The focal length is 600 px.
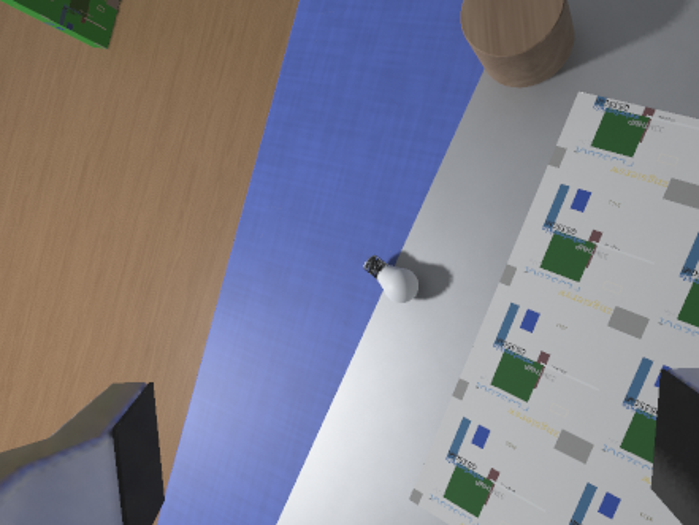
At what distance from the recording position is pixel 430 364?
1.367 ft

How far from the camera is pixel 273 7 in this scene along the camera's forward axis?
1.315 m

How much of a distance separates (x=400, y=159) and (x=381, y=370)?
0.156 metres

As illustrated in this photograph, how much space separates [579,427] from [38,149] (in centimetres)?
165.4

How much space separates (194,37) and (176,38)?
0.055 meters

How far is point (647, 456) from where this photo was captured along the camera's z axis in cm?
35.4

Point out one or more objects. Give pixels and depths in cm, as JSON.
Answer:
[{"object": "cylinder", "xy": [519, 21], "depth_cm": 35.7}, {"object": "bulb", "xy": [393, 279], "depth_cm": 40.8}]

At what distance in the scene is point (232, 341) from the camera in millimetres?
495

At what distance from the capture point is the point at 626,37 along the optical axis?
0.380 m

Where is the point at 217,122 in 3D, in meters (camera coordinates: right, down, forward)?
(-0.301, -0.318, 1.354)

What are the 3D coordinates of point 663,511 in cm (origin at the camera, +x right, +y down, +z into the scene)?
(18.1, 14.4, 34.7)

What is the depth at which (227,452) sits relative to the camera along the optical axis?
48.6cm

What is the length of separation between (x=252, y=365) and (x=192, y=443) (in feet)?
0.296

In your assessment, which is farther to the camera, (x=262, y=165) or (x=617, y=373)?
(x=262, y=165)

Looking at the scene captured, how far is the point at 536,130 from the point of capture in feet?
1.311

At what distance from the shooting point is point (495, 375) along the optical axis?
0.396 m
